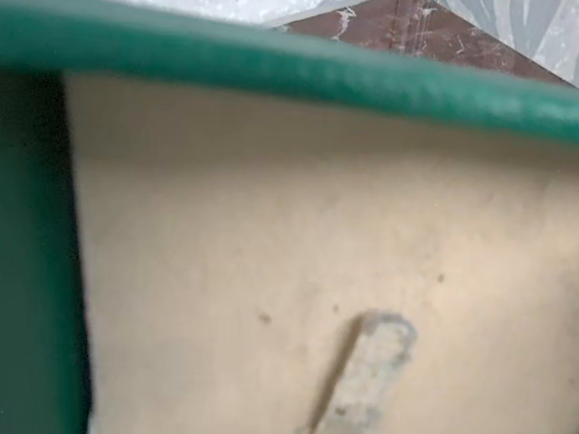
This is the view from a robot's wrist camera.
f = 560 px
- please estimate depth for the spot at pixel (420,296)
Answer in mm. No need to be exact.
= 73
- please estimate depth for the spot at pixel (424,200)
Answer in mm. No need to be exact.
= 69
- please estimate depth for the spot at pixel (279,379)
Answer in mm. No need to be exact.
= 79
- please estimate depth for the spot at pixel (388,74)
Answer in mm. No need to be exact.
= 49
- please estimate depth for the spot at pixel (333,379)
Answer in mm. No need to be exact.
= 79
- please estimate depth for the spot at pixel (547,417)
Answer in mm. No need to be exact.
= 76
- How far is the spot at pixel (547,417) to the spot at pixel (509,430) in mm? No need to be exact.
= 6
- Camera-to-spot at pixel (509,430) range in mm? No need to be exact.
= 77
